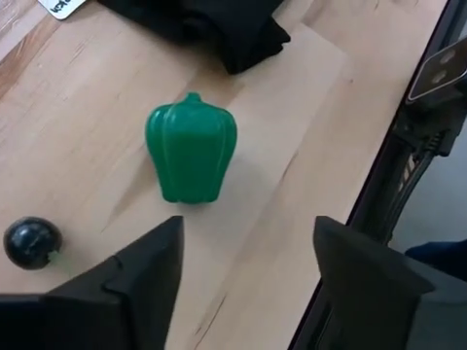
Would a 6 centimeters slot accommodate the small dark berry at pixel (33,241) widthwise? yes
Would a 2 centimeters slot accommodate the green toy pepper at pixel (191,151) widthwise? no
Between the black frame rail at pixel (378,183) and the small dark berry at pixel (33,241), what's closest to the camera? the small dark berry
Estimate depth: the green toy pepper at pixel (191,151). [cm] 15.1 centimeters
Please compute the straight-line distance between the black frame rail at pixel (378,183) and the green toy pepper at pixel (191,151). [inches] 5.5 inches
